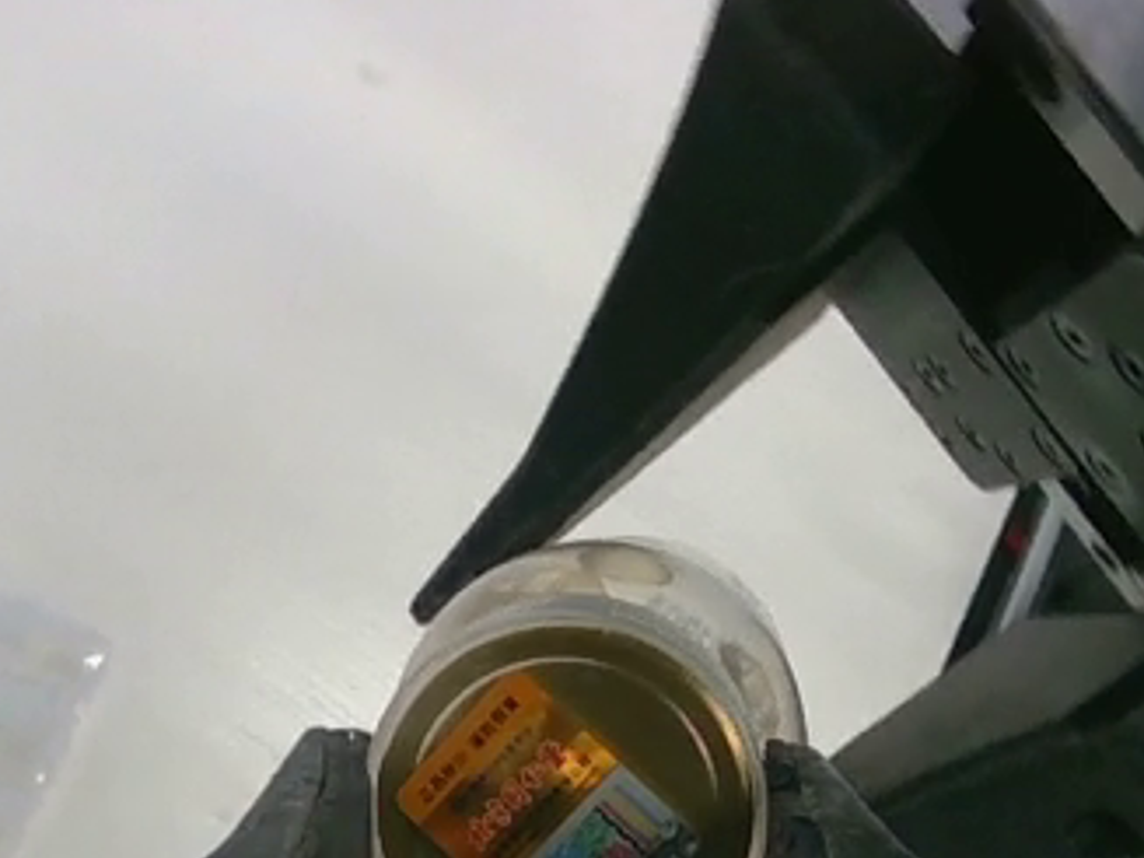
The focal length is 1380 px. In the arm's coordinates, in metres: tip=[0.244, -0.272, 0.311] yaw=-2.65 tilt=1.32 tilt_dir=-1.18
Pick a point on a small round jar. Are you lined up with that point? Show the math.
Small round jar: at (568, 758)
Spot straight below the gripper: (574, 767)
Gap right in the picture ≈ -0.007 m
Gap up in the picture ≈ -0.004 m
Picture right, in the arm's axes = (cos(yaw), sin(yaw)) = (cos(-2.65), sin(-2.65)) = (-0.882, -0.472)
Picture up, in the arm's axes = (-sin(yaw), cos(yaw)) = (0.472, -0.882)
Move = gap right × picture right + gap up × picture up = -0.007 × (-0.882, -0.472) + (-0.004) × (0.472, -0.882) = (0.004, 0.007) m
Target = tip + move = (0.244, -0.272) + (0.004, 0.007) = (0.248, -0.265) m
Distance to move = √(0.004² + 0.007²) = 0.008 m
Lined up (within 0.02 m)? 0.008 < 0.02, so yes
